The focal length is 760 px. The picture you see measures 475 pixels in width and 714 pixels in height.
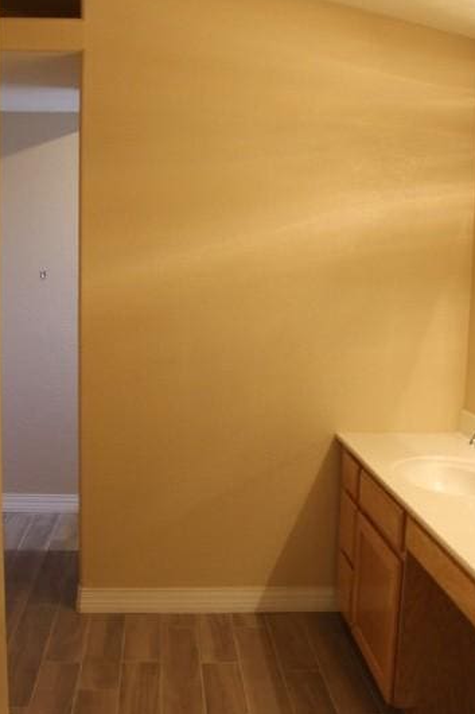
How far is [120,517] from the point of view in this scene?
3.13m

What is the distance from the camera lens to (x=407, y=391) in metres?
3.20

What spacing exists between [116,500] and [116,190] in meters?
1.26

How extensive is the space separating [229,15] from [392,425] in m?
1.76

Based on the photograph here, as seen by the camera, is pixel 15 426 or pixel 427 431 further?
pixel 15 426

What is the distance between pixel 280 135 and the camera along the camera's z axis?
3.05 m

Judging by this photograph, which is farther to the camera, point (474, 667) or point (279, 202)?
point (279, 202)

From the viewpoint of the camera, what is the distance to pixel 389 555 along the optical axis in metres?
2.43

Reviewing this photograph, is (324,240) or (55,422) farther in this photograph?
(55,422)

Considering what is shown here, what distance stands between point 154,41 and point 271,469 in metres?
1.77

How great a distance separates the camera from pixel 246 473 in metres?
3.18

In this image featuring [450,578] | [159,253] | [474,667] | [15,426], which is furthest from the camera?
[15,426]

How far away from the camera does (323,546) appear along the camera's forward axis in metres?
3.25

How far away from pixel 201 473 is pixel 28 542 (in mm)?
1338

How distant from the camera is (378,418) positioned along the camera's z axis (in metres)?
3.21

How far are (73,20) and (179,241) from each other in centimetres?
93

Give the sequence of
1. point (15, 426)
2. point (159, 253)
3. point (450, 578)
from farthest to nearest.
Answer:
1. point (15, 426)
2. point (159, 253)
3. point (450, 578)

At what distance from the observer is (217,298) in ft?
10.1

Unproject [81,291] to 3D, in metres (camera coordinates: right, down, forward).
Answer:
(-0.62, -0.26, 3.01)

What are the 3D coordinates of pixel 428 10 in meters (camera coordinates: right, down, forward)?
(0.71, -1.29, 2.88)

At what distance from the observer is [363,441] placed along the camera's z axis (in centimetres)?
305

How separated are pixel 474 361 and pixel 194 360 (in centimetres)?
114

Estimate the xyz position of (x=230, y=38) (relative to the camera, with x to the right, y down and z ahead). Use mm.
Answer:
(-28, -1242, 2995)
